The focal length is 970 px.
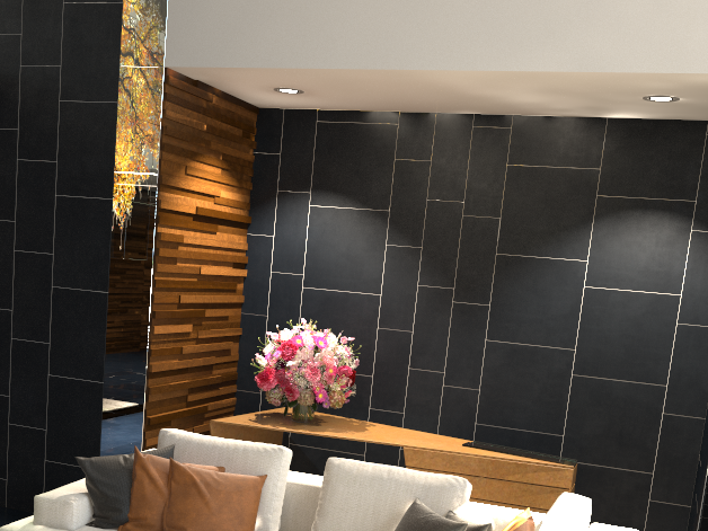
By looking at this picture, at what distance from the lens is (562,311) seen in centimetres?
638

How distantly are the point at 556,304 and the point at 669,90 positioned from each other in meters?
1.54

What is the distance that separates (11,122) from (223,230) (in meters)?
1.50

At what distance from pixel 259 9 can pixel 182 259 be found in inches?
60.5

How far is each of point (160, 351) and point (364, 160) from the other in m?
1.95

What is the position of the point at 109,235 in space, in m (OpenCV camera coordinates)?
(-1.48, -0.18, 5.96)

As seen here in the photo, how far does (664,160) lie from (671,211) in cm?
31

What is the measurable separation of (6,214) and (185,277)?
119cm

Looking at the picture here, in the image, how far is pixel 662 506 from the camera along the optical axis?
6.12 m

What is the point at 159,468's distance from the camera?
14.7 ft

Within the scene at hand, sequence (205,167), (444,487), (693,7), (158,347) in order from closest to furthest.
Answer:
(444,487)
(693,7)
(158,347)
(205,167)

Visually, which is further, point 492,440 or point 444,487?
point 492,440

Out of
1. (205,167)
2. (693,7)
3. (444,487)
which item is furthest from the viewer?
(205,167)

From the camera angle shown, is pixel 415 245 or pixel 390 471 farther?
pixel 415 245

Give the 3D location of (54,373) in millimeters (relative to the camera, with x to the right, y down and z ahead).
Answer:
(-1898, 675, 6061)

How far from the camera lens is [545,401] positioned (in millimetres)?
6380

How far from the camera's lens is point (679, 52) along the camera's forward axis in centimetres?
499

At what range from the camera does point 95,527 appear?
4.45m

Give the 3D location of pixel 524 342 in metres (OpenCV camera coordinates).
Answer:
(1.11, 0.51, 6.44)

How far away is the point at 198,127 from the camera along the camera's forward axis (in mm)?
6268

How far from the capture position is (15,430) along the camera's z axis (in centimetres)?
615

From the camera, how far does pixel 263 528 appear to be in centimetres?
454

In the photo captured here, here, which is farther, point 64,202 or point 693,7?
point 64,202
